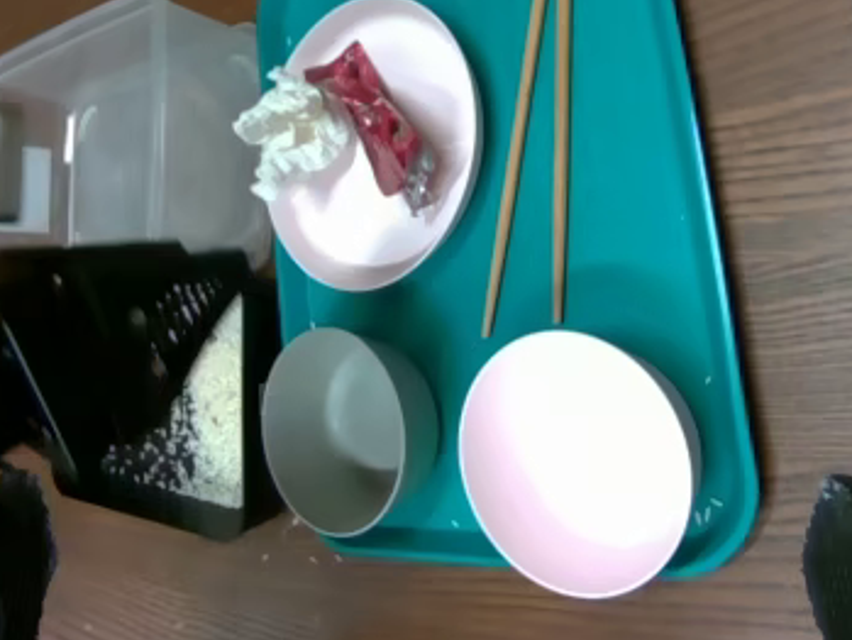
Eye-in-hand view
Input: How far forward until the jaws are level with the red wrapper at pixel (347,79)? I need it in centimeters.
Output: About 43.0 cm
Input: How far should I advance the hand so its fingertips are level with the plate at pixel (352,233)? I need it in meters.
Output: About 0.396 m
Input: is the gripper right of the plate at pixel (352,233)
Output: Yes
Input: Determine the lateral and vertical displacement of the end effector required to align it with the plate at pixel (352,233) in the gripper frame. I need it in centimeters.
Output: Left by 5.0 cm and down by 14.8 cm
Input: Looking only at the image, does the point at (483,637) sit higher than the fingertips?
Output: No
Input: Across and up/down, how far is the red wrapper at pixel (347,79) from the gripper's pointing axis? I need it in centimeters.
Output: Left by 5.3 cm and down by 5.5 cm
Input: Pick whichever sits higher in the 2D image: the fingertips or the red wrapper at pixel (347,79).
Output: The red wrapper at pixel (347,79)
